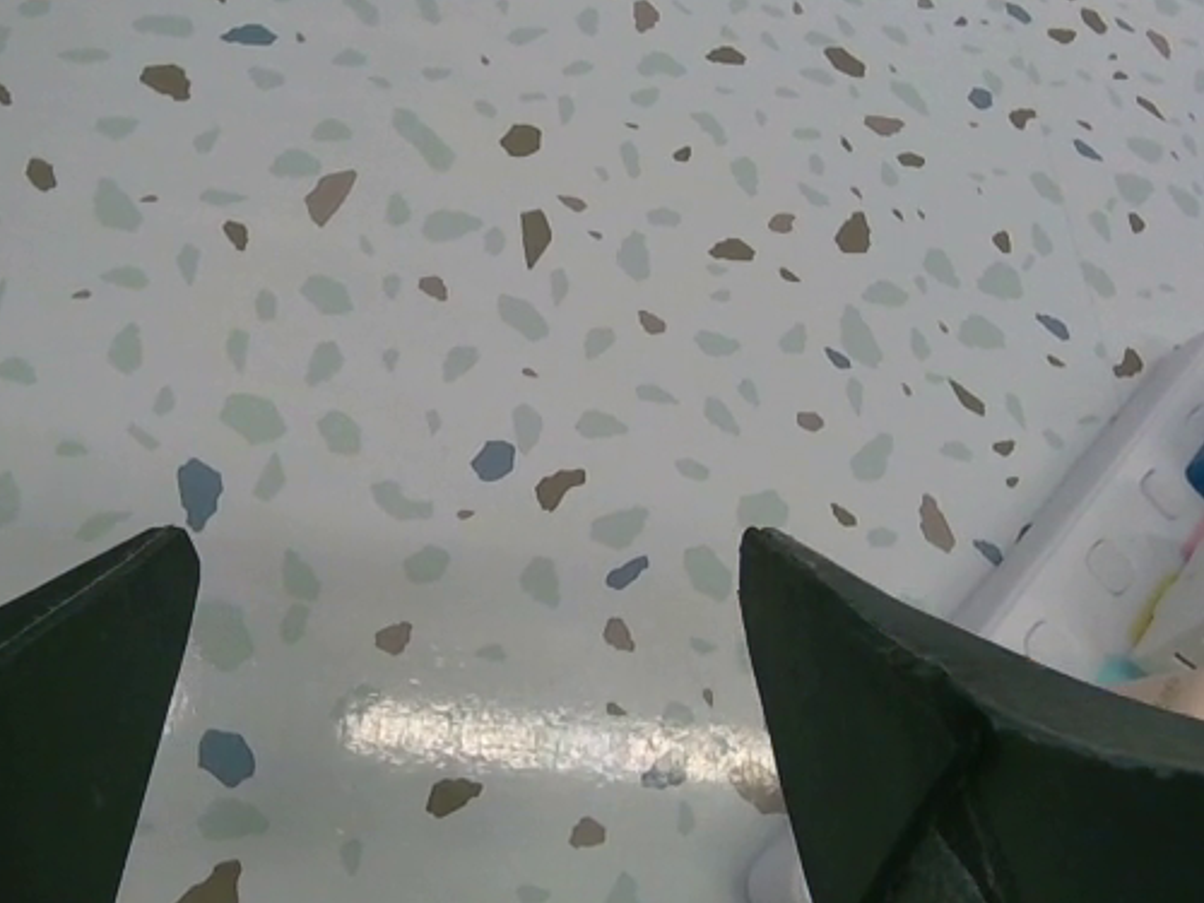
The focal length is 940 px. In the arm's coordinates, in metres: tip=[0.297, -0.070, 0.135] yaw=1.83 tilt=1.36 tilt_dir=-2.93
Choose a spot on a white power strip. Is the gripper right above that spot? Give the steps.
White power strip: at (1065, 603)
Going straight down, the gripper lands at: (383, 705)
Error right in the image ≈ 0.204 m
Error up in the image ≈ 0.033 m
Image right, in the arm's axes = (cos(yaw), sin(yaw)) = (cos(1.83), sin(1.83)) = (-0.256, 0.967)
Image up, in the arm's axes = (-sin(yaw), cos(yaw)) = (-0.967, -0.256)
Move = error right × image right + error up × image up = 0.204 × (-0.256, 0.967) + 0.033 × (-0.967, -0.256) = (-0.084, 0.189) m
New position = tip + move = (0.297, -0.070) + (-0.084, 0.189) = (0.213, 0.119) m
Distance to move = √((-0.084)² + 0.189²) = 0.207 m
Lined up (within 0.02 m)? 0.207 ≥ 0.02, so no
